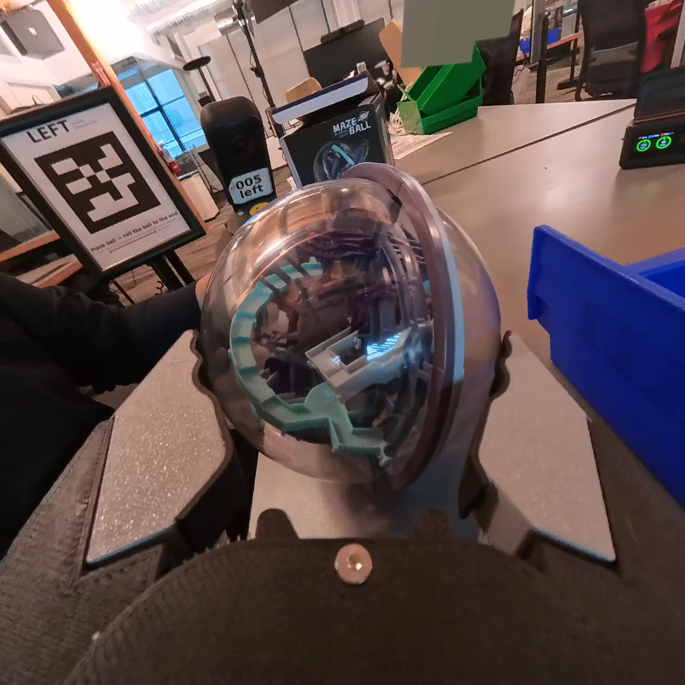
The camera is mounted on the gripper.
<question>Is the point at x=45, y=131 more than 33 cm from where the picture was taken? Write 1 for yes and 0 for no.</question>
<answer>1</answer>
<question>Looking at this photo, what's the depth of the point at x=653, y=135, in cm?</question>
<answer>37.0 cm</answer>
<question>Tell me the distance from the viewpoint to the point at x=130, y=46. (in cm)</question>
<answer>476.9 cm</answer>
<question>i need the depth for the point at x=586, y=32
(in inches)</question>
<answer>81.7 in</answer>
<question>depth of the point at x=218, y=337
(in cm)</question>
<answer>13.0 cm</answer>
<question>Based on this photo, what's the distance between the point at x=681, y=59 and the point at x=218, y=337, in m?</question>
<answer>1.047 m</answer>
